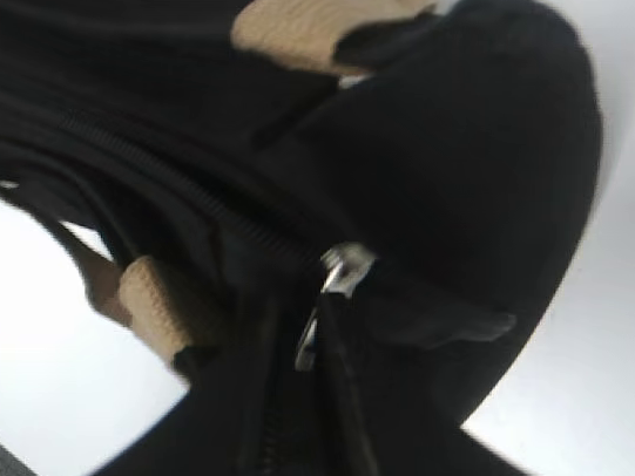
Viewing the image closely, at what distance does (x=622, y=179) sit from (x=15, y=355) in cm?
36.8

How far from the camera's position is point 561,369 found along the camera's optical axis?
0.249 meters

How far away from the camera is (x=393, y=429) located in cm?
7.4

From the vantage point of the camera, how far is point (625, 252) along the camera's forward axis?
0.777 ft

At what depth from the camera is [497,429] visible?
25.8cm

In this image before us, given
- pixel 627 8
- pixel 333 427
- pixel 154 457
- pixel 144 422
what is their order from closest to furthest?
pixel 154 457 → pixel 333 427 → pixel 627 8 → pixel 144 422

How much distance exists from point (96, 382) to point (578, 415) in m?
0.264

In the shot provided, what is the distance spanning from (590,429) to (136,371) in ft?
0.783

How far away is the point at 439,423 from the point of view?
76 millimetres

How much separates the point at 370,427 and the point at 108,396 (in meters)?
0.311

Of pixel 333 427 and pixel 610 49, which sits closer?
pixel 333 427

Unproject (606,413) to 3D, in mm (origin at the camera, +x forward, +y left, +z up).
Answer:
(242, -117, -71)

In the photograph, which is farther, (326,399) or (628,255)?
(628,255)

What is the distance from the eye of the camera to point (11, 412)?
0.384 metres

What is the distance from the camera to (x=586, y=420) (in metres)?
0.245

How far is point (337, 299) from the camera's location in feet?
0.377

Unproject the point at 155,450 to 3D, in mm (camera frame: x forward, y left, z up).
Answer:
(68, 19, -25)

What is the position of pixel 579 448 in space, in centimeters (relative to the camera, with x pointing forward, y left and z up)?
(24.6, -10.8, -8.7)

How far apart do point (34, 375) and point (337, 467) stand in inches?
13.50

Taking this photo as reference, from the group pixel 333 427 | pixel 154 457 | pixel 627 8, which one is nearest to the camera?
pixel 154 457

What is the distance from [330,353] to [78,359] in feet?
1.007

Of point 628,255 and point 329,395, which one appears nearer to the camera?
point 329,395

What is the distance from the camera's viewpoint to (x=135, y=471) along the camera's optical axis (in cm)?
6.3
